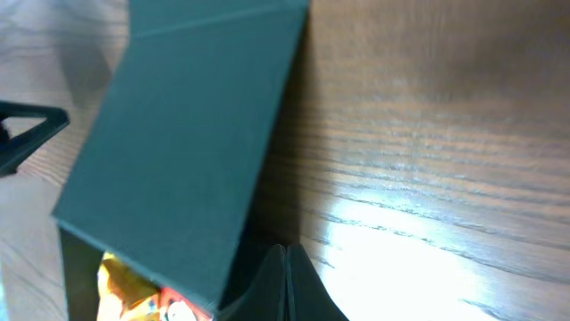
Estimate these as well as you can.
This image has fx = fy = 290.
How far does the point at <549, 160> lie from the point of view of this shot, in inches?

5.0

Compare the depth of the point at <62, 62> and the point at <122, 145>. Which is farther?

point at <62, 62>

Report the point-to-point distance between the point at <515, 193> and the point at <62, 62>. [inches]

19.1

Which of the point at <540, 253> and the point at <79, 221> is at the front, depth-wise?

point at <540, 253>

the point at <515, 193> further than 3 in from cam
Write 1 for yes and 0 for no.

1

